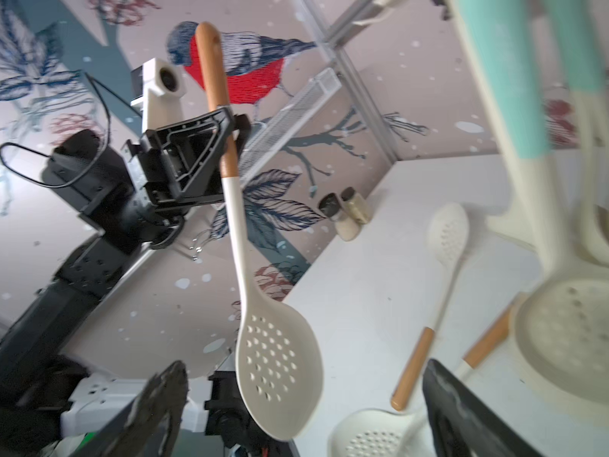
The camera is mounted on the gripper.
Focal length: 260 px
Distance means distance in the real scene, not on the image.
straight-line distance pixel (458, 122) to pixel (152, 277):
882 millimeters
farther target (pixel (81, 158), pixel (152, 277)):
Pixel (152, 277)
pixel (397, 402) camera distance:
384 millimeters
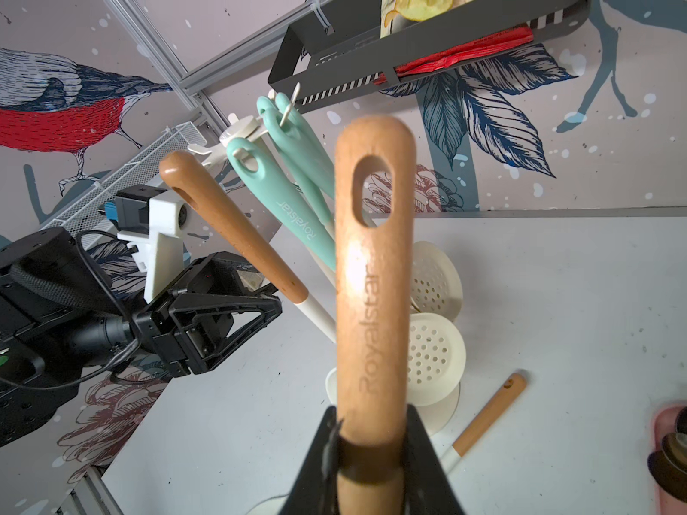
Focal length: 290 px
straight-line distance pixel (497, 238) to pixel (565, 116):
214 millimeters
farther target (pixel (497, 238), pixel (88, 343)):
Pixel (497, 238)
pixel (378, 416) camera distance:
77 millimeters
